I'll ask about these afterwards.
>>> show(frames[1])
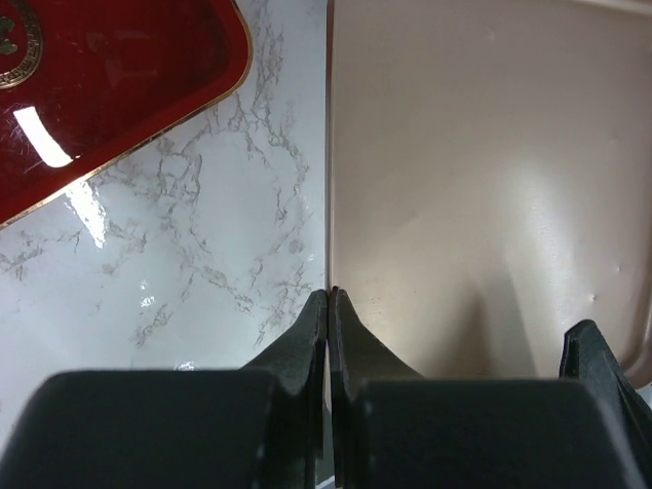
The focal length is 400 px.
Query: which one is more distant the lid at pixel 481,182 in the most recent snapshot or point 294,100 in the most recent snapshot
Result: point 294,100 in the most recent snapshot
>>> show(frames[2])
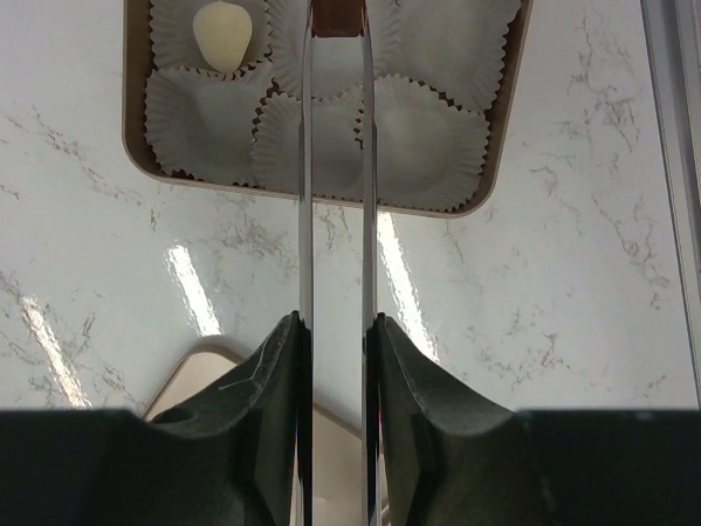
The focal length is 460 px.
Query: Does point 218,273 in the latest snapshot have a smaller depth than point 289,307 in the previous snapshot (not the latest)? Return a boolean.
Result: true
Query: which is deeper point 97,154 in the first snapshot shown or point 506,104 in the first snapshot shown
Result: point 97,154 in the first snapshot shown
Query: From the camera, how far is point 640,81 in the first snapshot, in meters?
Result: 0.190
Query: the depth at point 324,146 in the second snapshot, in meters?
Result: 0.266
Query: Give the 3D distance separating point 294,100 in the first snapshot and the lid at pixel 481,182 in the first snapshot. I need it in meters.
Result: 0.157
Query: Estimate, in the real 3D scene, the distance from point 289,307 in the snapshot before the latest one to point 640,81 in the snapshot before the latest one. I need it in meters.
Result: 0.274
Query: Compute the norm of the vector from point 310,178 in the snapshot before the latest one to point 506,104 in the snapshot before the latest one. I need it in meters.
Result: 0.163
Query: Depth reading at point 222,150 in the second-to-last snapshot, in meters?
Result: 0.272
